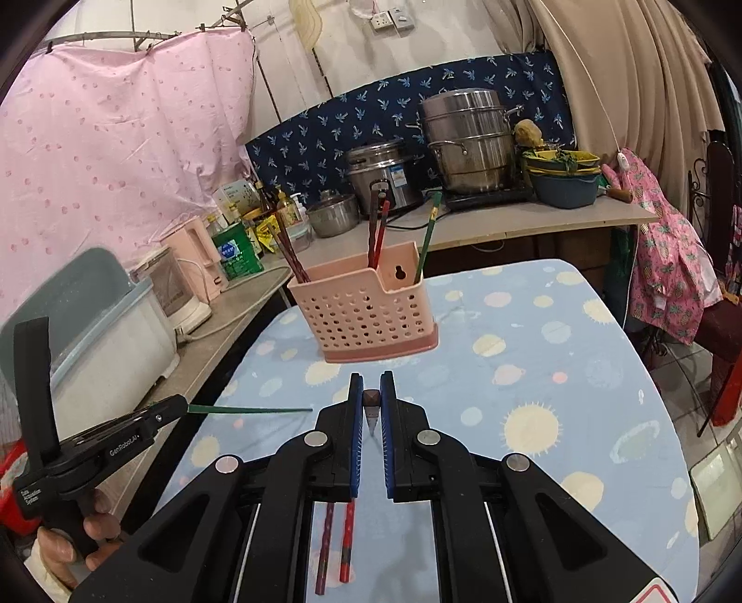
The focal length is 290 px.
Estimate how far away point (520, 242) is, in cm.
69.2
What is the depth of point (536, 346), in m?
0.338
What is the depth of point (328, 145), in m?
1.090
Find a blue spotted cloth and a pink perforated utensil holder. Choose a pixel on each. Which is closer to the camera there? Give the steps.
Blue spotted cloth: at (300, 156), depth ≈ 113.8 cm
Pink perforated utensil holder: at (361, 312), depth ≈ 39.2 cm
Compare the depths: 39.2 < 113.8
Closer to the camera: pink perforated utensil holder
